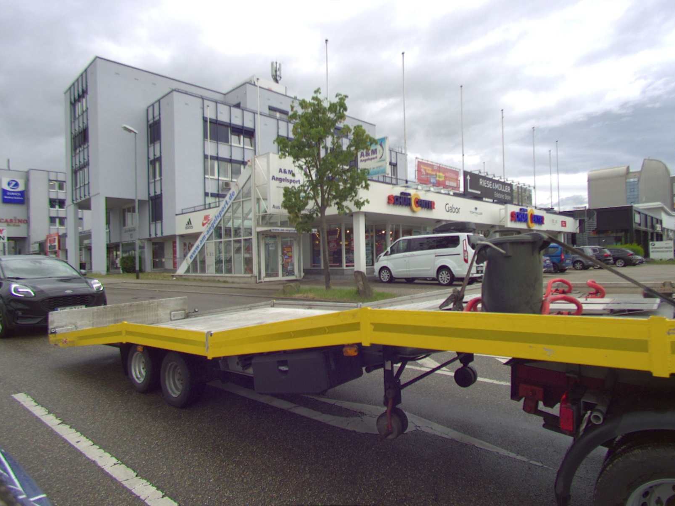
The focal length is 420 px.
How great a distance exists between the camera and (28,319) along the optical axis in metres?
7.53

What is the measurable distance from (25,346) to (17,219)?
263ft

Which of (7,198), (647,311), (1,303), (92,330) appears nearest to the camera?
(647,311)

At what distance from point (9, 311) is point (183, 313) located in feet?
10.2

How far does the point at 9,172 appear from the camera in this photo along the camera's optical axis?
230 feet

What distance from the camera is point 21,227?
70910 millimetres

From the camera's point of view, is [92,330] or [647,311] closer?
[647,311]

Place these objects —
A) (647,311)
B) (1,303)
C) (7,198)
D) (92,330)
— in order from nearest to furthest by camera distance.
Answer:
(647,311) → (92,330) → (1,303) → (7,198)

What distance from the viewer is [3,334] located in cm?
760

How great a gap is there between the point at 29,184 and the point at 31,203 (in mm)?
3188

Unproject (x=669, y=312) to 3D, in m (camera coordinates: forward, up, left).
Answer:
(2.19, -0.30, -1.72)

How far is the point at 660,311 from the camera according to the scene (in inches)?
87.2

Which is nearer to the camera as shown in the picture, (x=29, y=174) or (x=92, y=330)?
(x=92, y=330)

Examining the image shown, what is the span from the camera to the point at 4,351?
6714mm

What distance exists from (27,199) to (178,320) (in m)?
81.9

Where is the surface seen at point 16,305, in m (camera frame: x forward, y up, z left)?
(7.51, -0.92, 5.73)

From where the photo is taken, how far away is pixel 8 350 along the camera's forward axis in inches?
266

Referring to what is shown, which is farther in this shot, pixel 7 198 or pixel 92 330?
pixel 7 198

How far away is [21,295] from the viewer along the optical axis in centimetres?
767

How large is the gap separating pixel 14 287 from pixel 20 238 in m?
79.1

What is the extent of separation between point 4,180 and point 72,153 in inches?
1723

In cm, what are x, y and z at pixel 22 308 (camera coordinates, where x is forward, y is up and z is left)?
(747, -96, 558)

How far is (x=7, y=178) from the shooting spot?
69.8 m
